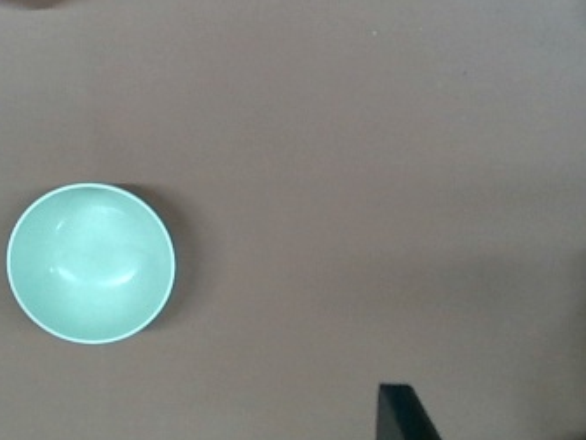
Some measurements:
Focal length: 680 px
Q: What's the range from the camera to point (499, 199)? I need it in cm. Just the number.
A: 60.6
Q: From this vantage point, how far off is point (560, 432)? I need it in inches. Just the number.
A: 26.5
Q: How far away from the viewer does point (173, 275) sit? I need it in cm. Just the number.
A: 55.1
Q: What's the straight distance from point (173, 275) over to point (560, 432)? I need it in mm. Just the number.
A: 395
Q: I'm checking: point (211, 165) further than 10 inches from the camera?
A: Yep
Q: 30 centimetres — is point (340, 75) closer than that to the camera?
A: Nope
